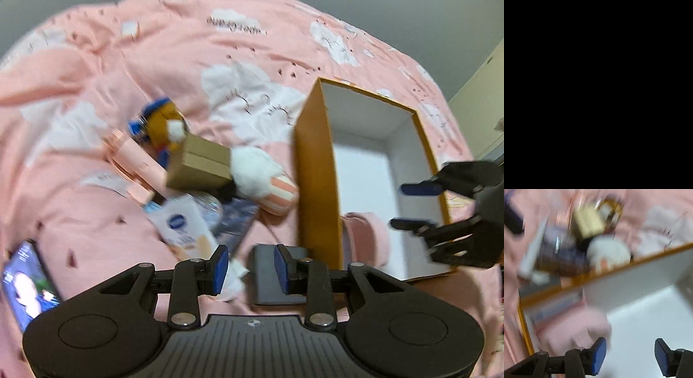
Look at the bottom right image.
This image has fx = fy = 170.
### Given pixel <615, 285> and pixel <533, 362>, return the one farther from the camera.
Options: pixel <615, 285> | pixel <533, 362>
pixel <615, 285>

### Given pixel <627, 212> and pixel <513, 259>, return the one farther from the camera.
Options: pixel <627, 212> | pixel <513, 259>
pixel <627, 212>

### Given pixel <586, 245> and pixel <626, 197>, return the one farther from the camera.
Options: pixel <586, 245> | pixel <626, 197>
pixel <626, 197>

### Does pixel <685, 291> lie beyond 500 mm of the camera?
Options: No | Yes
No

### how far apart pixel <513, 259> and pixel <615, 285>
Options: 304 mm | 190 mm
190 mm

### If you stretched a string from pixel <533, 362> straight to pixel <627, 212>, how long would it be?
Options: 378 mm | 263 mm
378 mm

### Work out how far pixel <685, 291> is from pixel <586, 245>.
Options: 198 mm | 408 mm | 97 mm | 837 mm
198 mm

